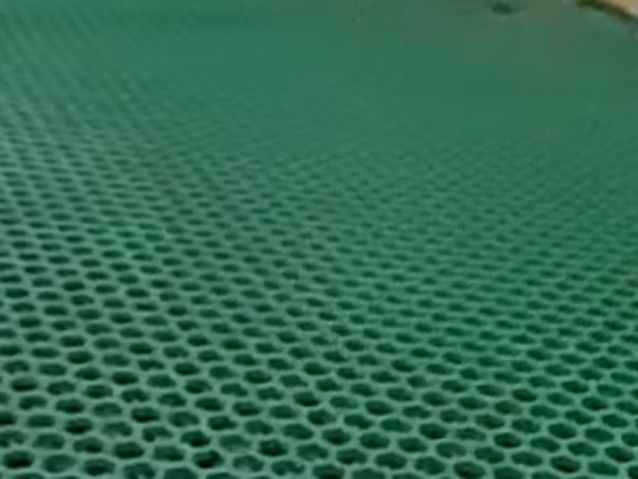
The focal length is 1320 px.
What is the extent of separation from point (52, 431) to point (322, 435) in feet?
0.270

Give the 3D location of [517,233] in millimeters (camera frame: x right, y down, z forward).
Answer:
(87, -3, 574)

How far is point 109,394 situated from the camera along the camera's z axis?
16.95 inches

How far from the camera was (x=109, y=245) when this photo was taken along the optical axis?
53.8 centimetres

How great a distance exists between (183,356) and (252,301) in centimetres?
4.8

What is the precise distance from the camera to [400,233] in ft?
1.853

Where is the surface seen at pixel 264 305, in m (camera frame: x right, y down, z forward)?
(-0.020, 0.025, 0.498)

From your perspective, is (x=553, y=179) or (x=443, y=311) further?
(x=553, y=179)

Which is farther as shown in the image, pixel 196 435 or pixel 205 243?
pixel 205 243

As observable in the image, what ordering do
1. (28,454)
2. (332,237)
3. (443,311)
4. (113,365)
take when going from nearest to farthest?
(28,454) < (113,365) < (443,311) < (332,237)

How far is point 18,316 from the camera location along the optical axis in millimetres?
479

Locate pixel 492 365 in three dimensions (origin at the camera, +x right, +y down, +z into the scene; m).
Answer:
(0.062, 0.045, 0.469)

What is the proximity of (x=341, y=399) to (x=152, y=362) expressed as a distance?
0.217 feet

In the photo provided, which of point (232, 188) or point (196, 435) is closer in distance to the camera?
point (196, 435)

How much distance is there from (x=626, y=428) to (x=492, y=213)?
0.173m

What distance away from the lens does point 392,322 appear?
0.495 meters

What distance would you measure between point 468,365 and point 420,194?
0.157 m

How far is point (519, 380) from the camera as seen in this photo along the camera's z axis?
45.8 cm

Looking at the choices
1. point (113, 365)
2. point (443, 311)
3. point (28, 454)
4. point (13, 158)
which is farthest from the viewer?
point (13, 158)

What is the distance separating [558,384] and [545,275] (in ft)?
0.295

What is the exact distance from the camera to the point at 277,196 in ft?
1.965

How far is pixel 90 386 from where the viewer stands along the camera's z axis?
0.436 m

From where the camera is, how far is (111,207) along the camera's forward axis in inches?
22.68
